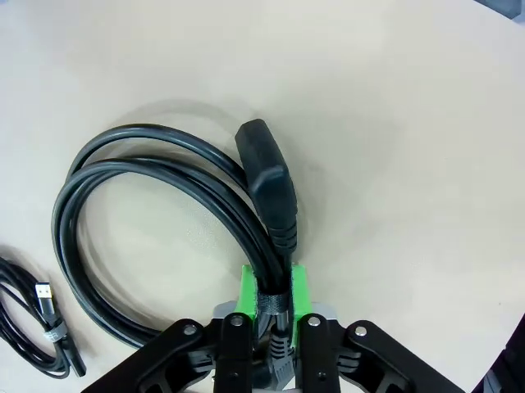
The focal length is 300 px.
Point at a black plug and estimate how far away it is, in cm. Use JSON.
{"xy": [267, 175], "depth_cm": 10.4}
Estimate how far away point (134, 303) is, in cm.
17.9
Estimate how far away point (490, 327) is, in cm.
16.2
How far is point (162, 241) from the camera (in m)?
0.16
